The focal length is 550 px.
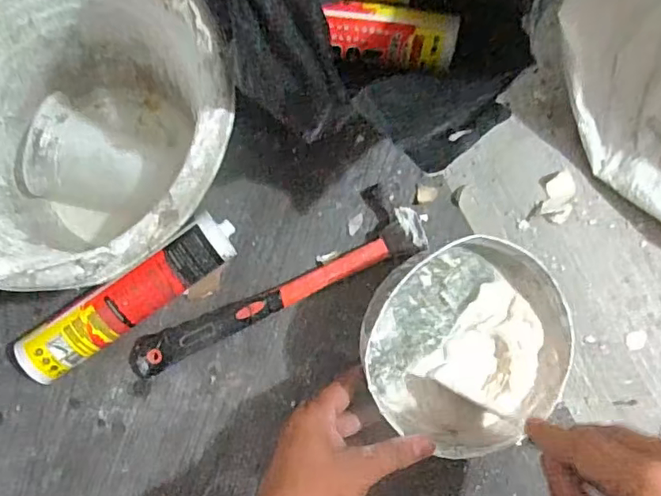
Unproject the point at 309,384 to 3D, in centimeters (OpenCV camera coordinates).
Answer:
(-2.1, 13.0, 50.2)

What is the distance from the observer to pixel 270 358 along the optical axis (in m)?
0.508

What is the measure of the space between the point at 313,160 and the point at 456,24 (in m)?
0.164

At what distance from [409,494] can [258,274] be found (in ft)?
0.811

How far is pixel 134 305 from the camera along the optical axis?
0.471m

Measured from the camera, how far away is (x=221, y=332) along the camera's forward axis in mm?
489

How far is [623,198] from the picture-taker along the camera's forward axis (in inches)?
20.60

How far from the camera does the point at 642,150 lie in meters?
0.530

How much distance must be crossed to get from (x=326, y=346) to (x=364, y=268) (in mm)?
80

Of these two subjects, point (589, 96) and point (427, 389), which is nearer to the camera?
point (427, 389)

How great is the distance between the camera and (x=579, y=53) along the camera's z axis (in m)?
0.491

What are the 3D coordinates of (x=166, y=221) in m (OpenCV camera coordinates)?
(-0.111, -0.016, 0.365)

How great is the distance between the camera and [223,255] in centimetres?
48.8

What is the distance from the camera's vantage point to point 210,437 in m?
0.494

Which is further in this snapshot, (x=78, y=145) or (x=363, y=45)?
(x=363, y=45)

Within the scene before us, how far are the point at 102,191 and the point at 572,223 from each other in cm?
42.2

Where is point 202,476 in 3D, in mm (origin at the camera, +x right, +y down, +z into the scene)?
(-122, 218, 487)

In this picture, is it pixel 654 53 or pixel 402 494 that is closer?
pixel 402 494

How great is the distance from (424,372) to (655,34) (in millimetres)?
351

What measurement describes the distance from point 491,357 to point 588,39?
27.2cm

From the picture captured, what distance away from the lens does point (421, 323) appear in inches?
18.51
